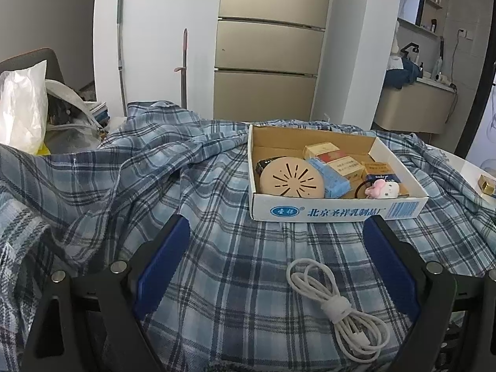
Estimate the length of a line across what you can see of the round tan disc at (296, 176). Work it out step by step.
True size ≈ 7.8 cm
Endpoints: (260, 175), (322, 178)
Apparent size = √((322 − 260)² + (178 − 175)²) = 62 px
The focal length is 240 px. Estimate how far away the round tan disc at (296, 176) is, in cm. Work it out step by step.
Distance = focal length × true size / apparent size = 240 × 7.8 / 62 = 30.2 cm
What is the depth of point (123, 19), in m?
1.194
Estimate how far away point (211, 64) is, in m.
1.509
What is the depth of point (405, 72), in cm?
131.7
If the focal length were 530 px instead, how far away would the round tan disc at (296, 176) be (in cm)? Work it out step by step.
Distance = focal length × true size / apparent size = 530 × 7.8 / 62 = 66.7 cm
